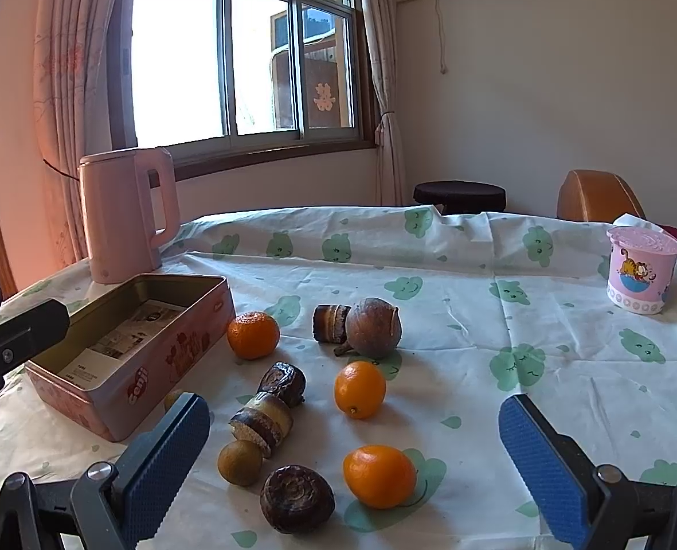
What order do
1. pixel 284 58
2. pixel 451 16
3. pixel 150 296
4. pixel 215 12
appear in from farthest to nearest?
pixel 451 16, pixel 284 58, pixel 215 12, pixel 150 296

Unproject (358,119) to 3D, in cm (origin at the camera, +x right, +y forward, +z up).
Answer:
(13.2, 230.2, 109.3)

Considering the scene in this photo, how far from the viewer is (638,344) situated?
0.817 feet

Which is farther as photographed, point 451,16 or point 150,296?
point 451,16

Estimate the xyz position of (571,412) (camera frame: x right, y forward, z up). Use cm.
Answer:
(16.5, 19.5, -9.6)

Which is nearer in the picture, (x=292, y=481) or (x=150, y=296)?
(x=292, y=481)

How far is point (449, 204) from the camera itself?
6.690 feet

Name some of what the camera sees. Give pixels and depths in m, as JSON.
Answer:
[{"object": "tablecloth", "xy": [578, 393], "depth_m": 0.210}]

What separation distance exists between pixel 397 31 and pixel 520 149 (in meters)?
1.319

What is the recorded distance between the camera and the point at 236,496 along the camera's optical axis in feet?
0.543

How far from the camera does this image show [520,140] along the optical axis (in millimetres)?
2098

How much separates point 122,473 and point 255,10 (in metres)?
2.103

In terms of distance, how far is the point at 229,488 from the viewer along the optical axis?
6.72 inches

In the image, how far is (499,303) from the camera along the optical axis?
35.4 cm

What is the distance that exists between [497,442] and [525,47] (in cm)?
262.7

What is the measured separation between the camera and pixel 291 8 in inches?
64.33

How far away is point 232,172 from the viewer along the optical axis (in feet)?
4.945

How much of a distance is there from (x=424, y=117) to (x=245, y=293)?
2.458m
